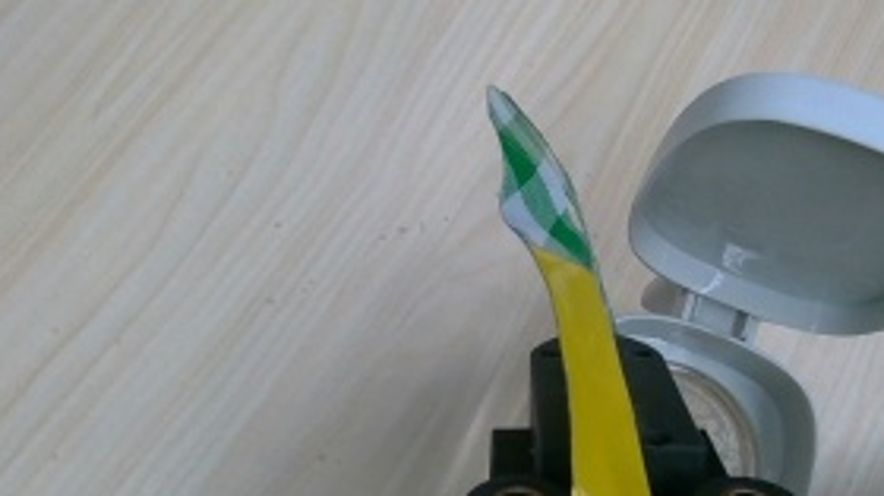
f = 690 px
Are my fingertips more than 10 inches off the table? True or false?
False.
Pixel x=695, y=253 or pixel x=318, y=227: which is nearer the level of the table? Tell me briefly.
Of pixel x=695, y=253 and pixel x=318, y=227, pixel x=318, y=227 is lower.
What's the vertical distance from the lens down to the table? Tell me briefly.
The camera is 11.1 inches above the table.
